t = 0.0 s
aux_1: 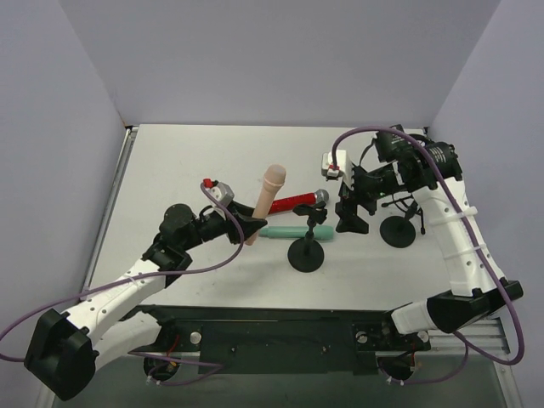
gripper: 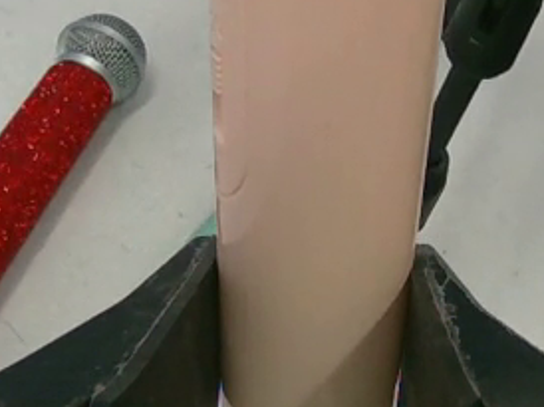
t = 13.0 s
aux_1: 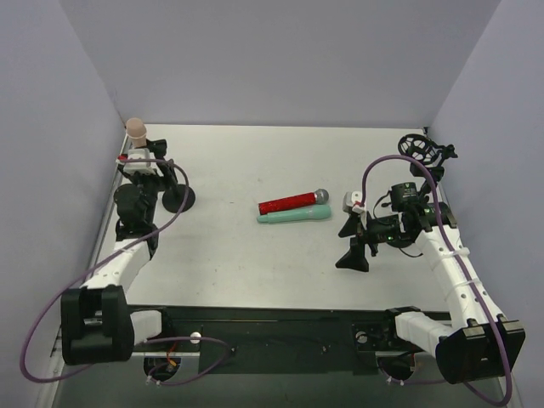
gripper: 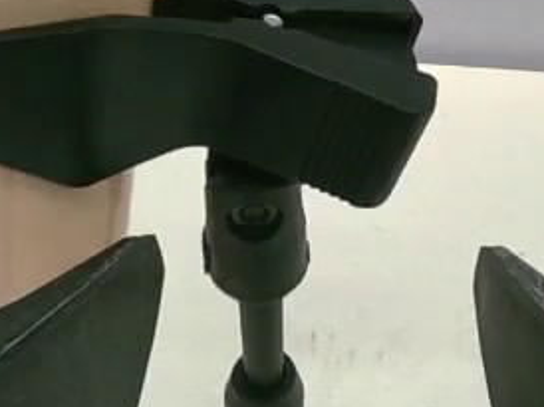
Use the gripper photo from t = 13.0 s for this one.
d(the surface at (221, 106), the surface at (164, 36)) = 0.7 inches
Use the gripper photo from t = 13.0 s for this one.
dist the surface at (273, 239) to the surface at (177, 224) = 11.8 inches
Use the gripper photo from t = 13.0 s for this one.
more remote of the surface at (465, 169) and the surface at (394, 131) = the surface at (465, 169)
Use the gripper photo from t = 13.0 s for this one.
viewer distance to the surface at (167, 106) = 5.4 inches
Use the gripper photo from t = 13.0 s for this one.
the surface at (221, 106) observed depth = 5.5 inches
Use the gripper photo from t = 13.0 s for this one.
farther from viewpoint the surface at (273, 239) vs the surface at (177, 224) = the surface at (177, 224)
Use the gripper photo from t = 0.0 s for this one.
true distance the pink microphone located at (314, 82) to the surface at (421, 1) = 0.7 inches
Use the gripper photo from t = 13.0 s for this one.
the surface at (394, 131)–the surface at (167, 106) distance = 1.6 inches
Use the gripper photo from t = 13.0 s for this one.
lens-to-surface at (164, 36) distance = 5.0 inches
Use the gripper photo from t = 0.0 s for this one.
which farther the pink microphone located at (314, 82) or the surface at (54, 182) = the surface at (54, 182)
